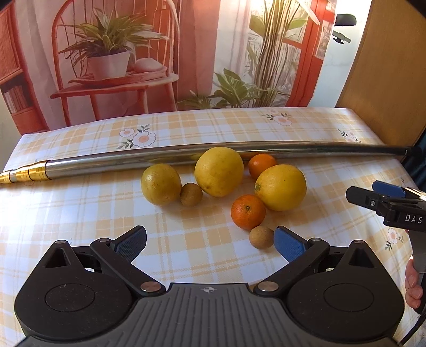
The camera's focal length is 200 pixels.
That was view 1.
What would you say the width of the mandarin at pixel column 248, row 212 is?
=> 0.038 m
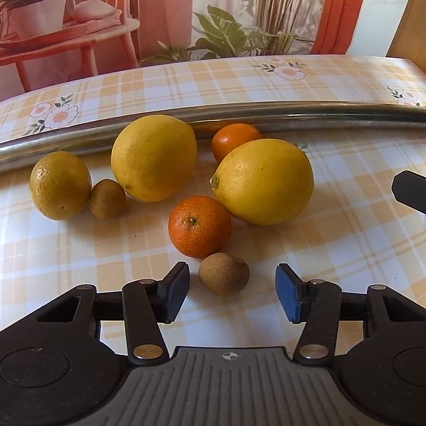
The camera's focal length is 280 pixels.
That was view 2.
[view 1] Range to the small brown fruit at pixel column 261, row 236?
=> 0.191 m
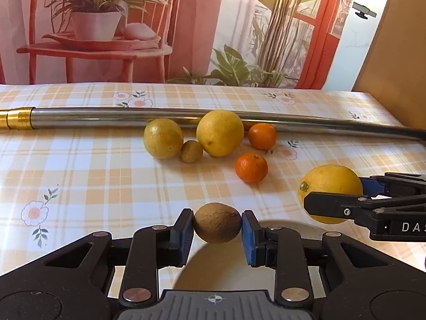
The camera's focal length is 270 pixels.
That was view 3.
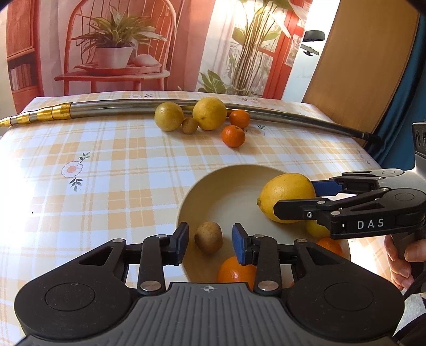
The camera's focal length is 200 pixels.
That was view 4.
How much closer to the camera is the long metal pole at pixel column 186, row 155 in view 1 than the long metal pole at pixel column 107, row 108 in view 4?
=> 0.045 m
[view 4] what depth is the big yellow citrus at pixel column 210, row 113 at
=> 0.298 m
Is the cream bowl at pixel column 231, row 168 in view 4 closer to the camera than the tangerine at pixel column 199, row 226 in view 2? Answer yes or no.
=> No
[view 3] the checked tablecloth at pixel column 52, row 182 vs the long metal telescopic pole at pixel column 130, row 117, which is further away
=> The long metal telescopic pole
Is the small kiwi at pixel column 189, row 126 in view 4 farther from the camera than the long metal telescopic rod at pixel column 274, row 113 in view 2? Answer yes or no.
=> Yes
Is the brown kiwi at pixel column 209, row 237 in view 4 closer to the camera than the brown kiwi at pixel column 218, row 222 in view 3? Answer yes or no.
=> No
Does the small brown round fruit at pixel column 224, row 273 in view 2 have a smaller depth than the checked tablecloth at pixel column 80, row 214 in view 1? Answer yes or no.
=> Yes
